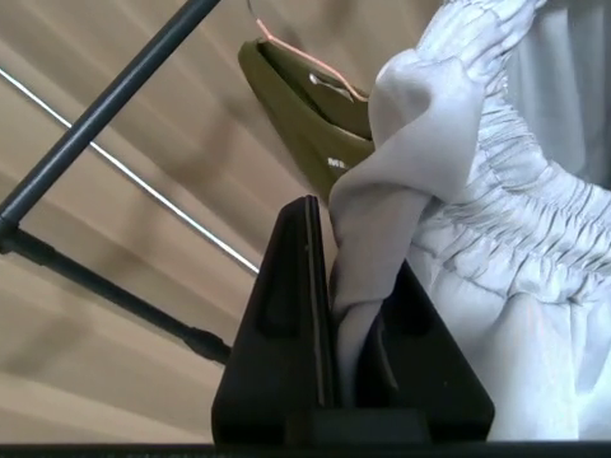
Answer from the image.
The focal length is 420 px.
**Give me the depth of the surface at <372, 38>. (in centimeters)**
76 centimeters

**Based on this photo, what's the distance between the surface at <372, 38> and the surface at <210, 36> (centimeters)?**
32 centimeters

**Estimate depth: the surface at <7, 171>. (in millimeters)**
529 millimeters

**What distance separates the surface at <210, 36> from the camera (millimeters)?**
595 millimeters

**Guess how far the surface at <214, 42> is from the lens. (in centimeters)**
60 centimeters

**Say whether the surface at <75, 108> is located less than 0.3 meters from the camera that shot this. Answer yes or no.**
no

